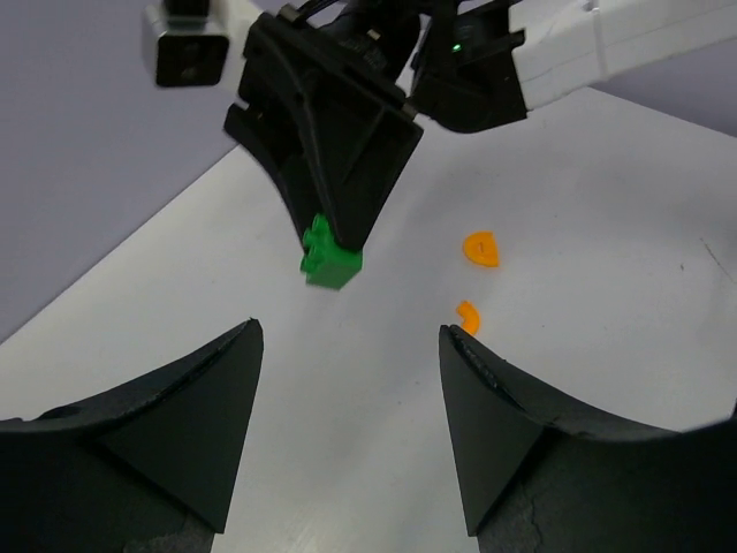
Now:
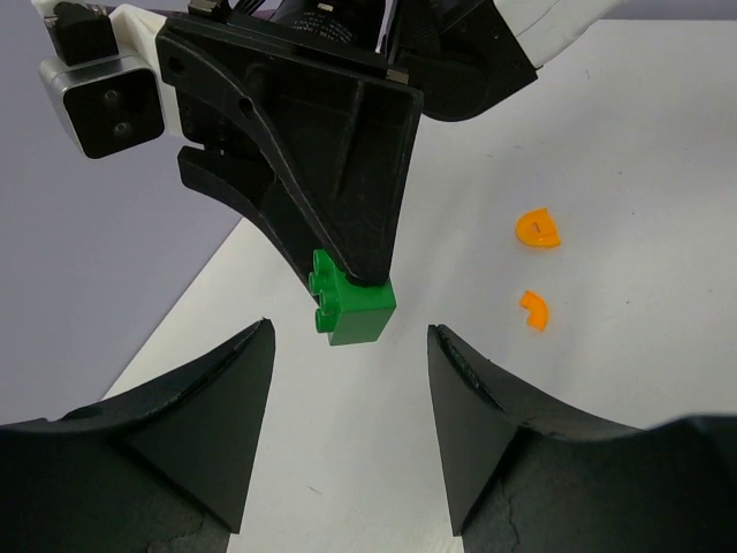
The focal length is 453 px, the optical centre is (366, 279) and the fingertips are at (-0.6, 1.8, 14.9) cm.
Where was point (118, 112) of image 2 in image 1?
[191, 60]
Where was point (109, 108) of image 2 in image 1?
[186, 55]
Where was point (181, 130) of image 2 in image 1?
[237, 90]
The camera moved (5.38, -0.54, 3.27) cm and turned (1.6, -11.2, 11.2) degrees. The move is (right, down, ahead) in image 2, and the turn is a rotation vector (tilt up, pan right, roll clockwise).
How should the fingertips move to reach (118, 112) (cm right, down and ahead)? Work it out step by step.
Match in image 1: (191, 60)
Lens distortion: small
Without the rotation = (191, 60) rotated by (-1.6, 11.2, -11.2) degrees = (253, 115)
Parallax in x = 253 - 118 = 135 px
Pixels from centre = 253 - 366 = -113 px
Depth = (focal length · move right - pixels from centre · move ahead) / parallax = (453 · 5.38 - (-113) · 3.27) / 135 = (2437.14 - (-369.51)) / 135 = 2806.65 / 135 = 20.8 cm
Right of the camera ≈ -11.6 cm
Down from the camera ≈ -7.8 cm
Offset = (right, down, depth) - fingertips = (-11.6, -7.8, 20.8) - (-0.6, 1.8, 14.9) = (-11.0, -9.6, 5.9) cm
Would the fingertips close on that exact spot? no
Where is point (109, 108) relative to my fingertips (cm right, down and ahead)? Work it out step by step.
Match in image 1: (186, 55)
Lens distortion: small
Without the rotation = (186, 55) rotated by (-1.6, 11.2, -11.2) degrees = (248, 112)
Parallax in x = 248 - 109 = 139 px
Pixels from centre = 248 - 366 = -118 px
Depth = (focal length · move right - pixels from centre · move ahead) / parallax = (453 · 5.38 - (-118) · 3.27) / 139 = (2437.14 - (-385.86)) / 139 = 2823 / 139 = 20.3 cm
Right of the camera ≈ -11.6 cm
Down from the camera ≈ -7.8 cm
Offset = (right, down, depth) - fingertips = (-11.6, -7.8, 20.3) - (-0.6, 1.8, 14.9) = (-11.0, -9.6, 5.4) cm
Would the fingertips close on that exact spot? no
